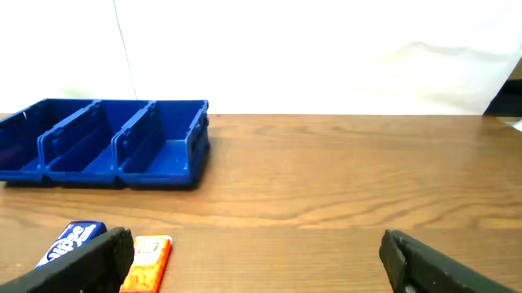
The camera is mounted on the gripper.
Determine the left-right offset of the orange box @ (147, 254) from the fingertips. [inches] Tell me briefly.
I'd say 4.9 inches left.
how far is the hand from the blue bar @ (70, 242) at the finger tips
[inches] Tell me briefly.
That's about 9.8 inches.
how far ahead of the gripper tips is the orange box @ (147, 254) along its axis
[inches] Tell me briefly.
3.6 inches ahead.
